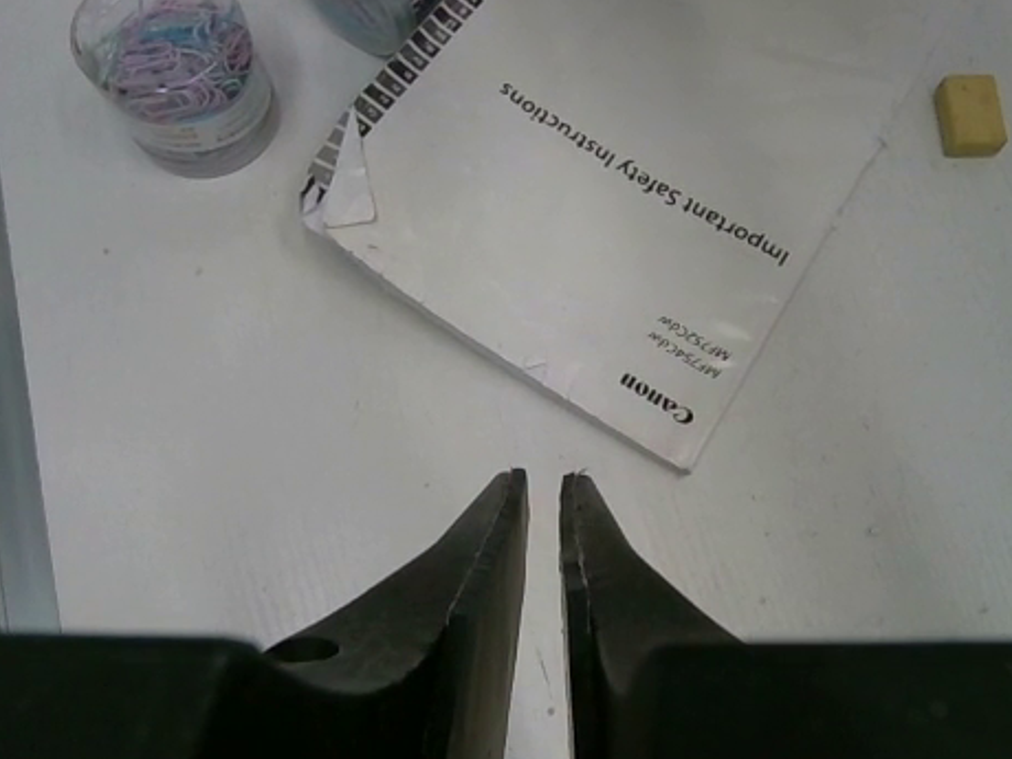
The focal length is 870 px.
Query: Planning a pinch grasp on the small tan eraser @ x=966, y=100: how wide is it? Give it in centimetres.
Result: 2.5 cm
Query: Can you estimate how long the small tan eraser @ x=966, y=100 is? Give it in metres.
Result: 0.035 m
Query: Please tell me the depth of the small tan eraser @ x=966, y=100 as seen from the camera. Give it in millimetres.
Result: 355 mm
